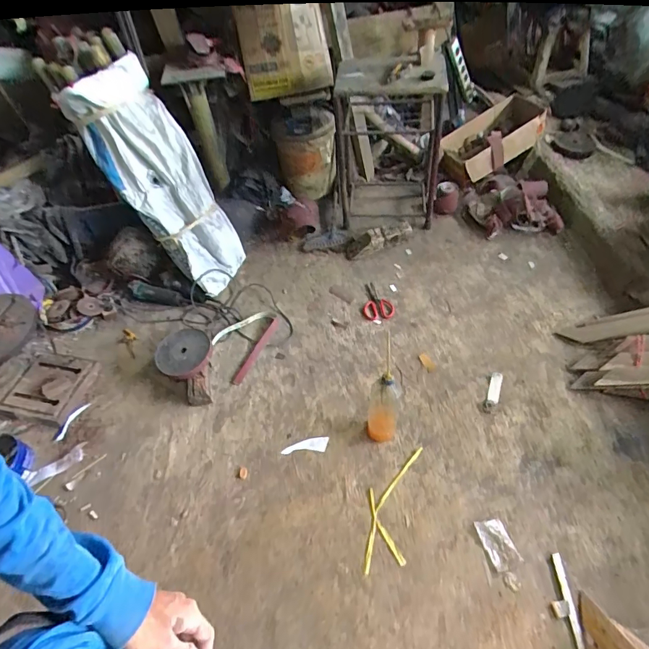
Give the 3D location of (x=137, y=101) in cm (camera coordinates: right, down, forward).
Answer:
(-70.4, -84.1, 162.9)

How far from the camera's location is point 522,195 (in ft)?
6.978

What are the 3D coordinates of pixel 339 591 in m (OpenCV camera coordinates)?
(0.039, 0.719, 1.165)

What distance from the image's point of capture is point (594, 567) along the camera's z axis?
3.745 feet

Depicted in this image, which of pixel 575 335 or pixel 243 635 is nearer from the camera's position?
pixel 243 635

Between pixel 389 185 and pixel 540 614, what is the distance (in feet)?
6.454

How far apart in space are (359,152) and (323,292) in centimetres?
88.6

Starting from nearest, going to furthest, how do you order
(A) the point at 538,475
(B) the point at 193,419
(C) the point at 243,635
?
(C) the point at 243,635, (A) the point at 538,475, (B) the point at 193,419

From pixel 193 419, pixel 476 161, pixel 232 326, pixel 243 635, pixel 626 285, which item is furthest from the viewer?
pixel 476 161

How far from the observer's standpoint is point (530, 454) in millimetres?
1363

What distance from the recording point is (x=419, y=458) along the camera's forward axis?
133.9 cm

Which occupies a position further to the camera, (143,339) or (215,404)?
(143,339)

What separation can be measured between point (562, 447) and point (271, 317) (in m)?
1.107

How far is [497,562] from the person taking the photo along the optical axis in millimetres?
1153

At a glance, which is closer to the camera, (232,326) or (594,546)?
(594,546)

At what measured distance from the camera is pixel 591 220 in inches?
80.98

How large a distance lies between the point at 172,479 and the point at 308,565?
492mm

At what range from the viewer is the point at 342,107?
6.719 feet

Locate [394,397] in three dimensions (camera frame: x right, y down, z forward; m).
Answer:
(0.192, 0.199, 1.184)

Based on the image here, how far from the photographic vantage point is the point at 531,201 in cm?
210.1

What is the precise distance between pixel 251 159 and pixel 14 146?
102.0 centimetres

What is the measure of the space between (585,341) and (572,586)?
85.8cm

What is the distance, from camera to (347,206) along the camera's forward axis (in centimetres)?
233.6
